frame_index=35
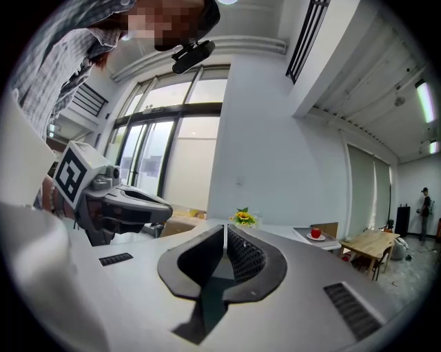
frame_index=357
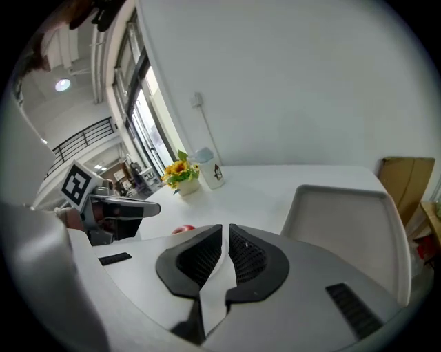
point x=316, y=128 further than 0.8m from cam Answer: nope
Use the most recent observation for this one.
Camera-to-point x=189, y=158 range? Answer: 0.43m
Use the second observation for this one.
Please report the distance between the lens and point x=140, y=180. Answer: 3.04m
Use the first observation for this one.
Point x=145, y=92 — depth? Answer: 2.24m
